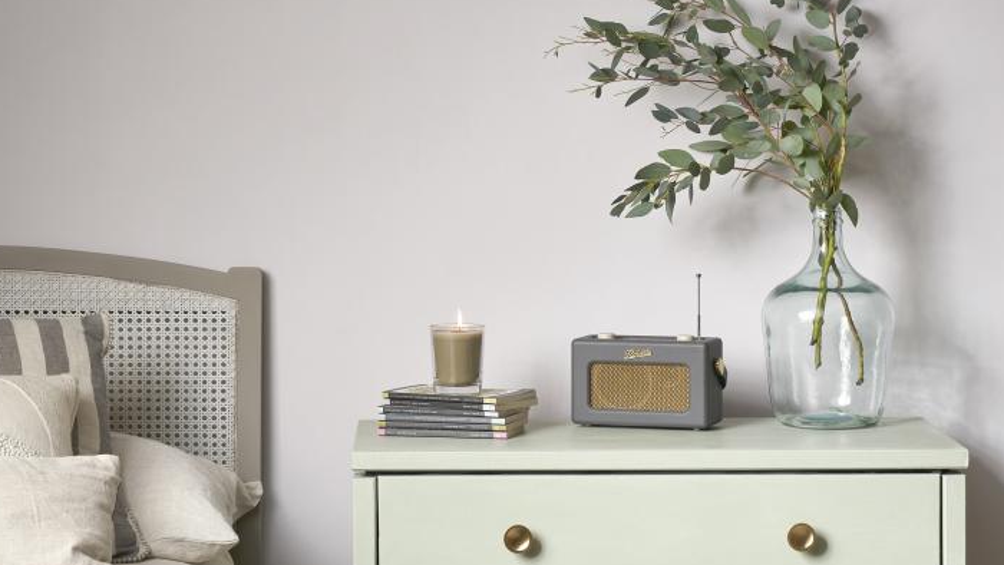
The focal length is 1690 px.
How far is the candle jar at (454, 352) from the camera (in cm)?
248.4
